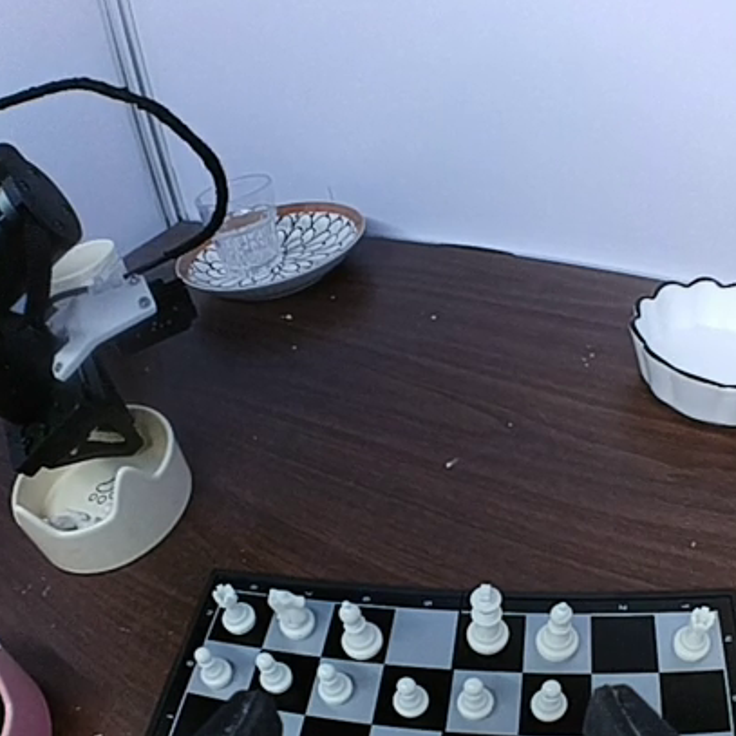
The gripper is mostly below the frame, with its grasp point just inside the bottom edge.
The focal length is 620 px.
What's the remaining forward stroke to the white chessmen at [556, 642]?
0.129 meters
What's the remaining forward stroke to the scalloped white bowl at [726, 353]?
0.349 meters
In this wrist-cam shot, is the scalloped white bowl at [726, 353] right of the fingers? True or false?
True
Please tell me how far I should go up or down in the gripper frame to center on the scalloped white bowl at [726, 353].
Down 0.058 meters
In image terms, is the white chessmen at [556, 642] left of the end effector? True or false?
False
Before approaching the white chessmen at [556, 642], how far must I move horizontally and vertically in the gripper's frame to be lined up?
Right 0.058 meters / down 0.119 meters
